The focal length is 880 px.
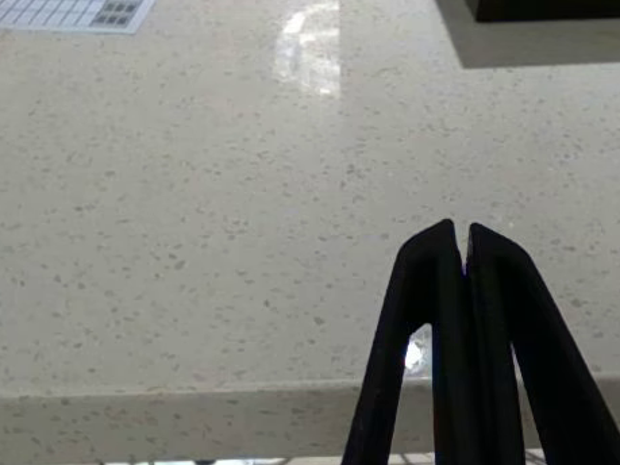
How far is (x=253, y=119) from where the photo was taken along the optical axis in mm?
442

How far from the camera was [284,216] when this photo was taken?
1.247ft

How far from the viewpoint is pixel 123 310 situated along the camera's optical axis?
33.9 centimetres

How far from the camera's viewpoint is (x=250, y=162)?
1.353ft

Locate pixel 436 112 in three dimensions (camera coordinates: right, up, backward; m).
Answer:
(0.066, 0.061, -0.443)

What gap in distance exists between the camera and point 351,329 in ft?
1.064

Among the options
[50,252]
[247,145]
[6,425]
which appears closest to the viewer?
[6,425]

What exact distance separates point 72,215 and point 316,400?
0.147 metres

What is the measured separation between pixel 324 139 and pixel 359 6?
0.488ft

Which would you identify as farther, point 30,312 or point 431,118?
point 431,118

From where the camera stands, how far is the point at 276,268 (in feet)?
1.164

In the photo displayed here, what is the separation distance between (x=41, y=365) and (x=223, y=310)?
0.222 feet

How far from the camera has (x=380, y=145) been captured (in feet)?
1.385

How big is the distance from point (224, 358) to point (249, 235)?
6.9cm

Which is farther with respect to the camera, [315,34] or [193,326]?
[315,34]

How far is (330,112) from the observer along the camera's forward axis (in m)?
0.445

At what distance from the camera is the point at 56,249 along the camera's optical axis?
369 millimetres

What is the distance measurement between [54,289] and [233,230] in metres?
0.075

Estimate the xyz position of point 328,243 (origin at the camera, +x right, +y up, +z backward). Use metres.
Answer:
(0.010, -0.004, -0.364)

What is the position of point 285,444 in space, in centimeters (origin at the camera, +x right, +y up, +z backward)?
(-0.7, -7.6, -31.6)

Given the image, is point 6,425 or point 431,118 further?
point 431,118

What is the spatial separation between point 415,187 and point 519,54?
0.469ft

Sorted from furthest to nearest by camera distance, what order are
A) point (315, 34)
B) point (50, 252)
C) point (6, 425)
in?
point (315, 34) → point (50, 252) → point (6, 425)
